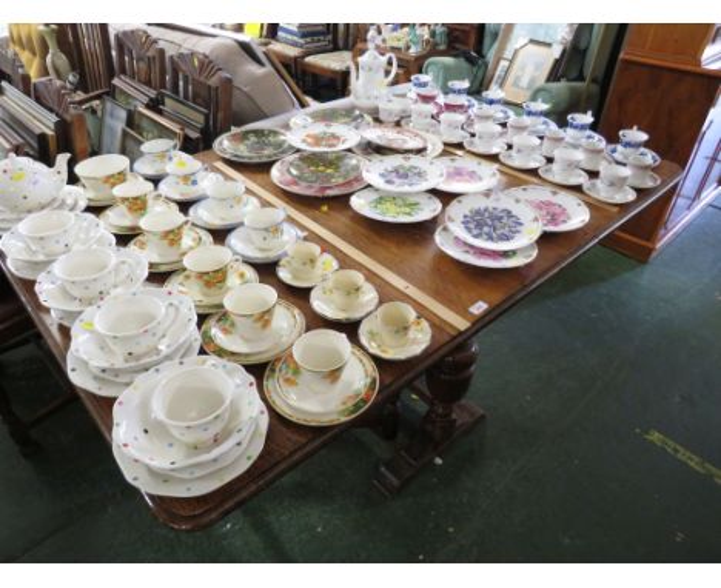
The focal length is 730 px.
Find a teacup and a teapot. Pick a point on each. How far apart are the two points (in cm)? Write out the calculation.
Teacup: pixel (136, 324), depth ≈ 106.7 cm
Teapot: pixel (372, 76), depth ≈ 200.1 cm
Difference across the image ≈ 73.5 cm
Depth difference = 200.1 - 106.7 = 93.4 cm
Total distance = √(difference across the image² + depth difference²) = √(73.5² + 93.4²) = 118.9 cm
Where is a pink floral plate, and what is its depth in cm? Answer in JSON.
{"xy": [482, 254], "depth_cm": 133.0}
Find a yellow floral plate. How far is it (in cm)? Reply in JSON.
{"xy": [345, 400], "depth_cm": 103.1}
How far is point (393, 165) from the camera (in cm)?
160.1
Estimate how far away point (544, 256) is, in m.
1.349
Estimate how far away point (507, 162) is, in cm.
168.7
